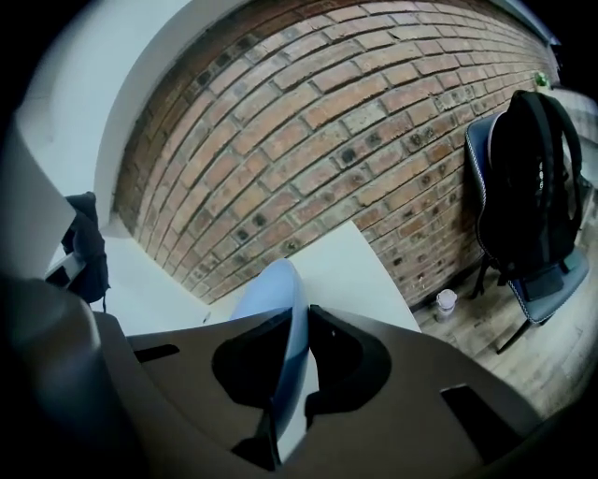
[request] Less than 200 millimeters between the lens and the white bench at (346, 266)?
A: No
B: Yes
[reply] A
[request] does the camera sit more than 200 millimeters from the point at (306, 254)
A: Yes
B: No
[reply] A
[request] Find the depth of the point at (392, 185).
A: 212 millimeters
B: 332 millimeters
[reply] B
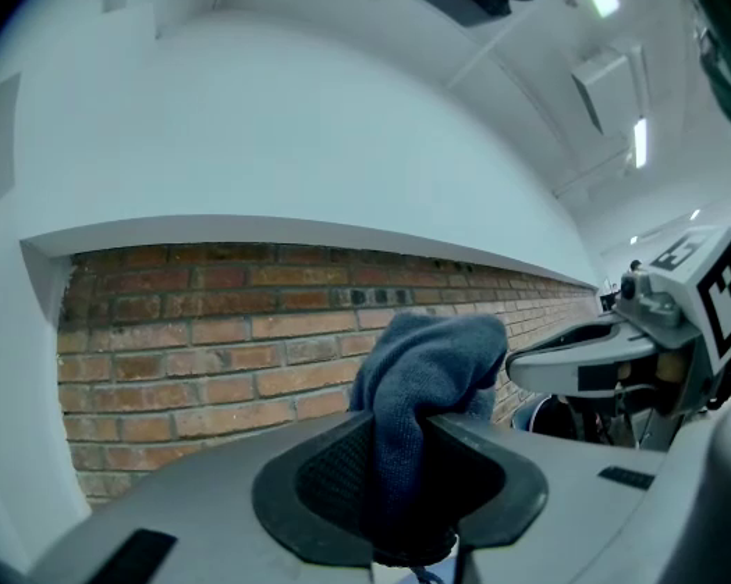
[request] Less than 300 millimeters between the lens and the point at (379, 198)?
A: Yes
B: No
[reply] B
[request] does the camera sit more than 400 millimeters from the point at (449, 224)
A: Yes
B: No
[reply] A
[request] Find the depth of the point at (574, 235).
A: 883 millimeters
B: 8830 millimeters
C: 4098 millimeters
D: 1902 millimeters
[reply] D
